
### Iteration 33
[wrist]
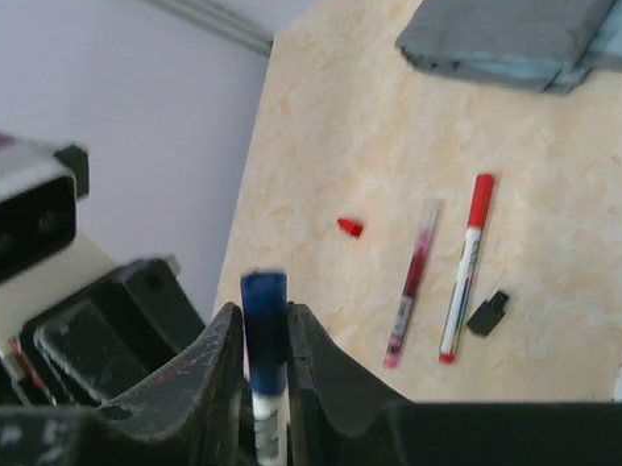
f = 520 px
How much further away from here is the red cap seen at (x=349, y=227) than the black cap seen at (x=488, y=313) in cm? The front-to-back separation from the black cap seen at (x=488, y=313) back to the red cap seen at (x=349, y=227) is 16.3 centimetres.
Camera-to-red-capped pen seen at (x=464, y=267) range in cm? Looking through the camera, the red-capped pen seen at (x=464, y=267) is about 37.9 centimetres away.

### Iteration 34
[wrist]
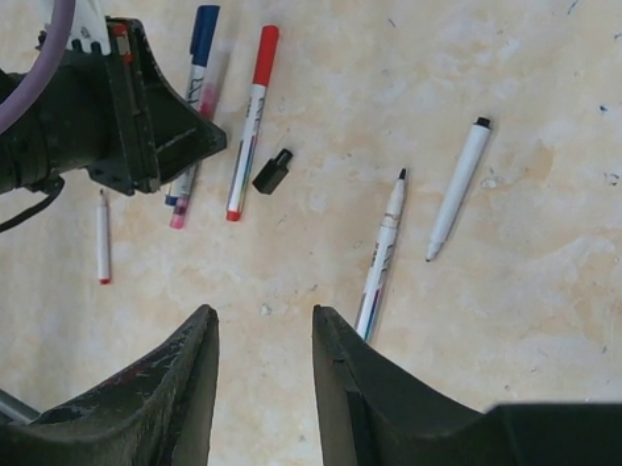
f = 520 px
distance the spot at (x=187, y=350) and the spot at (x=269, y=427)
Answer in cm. The spot at (x=187, y=350) and the spot at (x=269, y=427) are 27.5 centimetres apart.
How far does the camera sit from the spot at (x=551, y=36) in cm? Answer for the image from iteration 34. Relative to the camera, the spot at (x=551, y=36) sits at a depth of 27.7 centimetres.
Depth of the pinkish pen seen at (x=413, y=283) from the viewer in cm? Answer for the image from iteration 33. Measured from the camera, the pinkish pen seen at (x=413, y=283) is 42.4 centimetres away.
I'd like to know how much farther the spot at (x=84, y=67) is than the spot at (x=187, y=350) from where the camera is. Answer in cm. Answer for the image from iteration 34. The depth of the spot at (x=84, y=67) minus the depth of the spot at (x=187, y=350) comes out to 16.9 centimetres.
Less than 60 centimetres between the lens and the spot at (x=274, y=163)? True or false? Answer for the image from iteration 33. false
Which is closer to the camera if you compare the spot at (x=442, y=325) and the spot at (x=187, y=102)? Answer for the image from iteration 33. Between the spot at (x=187, y=102) and the spot at (x=442, y=325), the nearer to the camera turns out to be the spot at (x=442, y=325).
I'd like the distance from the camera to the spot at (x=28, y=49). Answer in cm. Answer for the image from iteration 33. Looking through the camera, the spot at (x=28, y=49) is about 73.3 centimetres away.
